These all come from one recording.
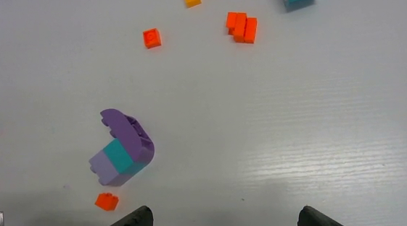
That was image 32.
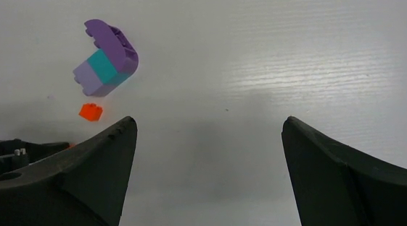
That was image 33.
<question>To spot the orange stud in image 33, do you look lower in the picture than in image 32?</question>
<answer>no</answer>
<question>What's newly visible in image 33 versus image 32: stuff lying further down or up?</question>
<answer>down</answer>
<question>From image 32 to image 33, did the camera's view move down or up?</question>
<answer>down</answer>
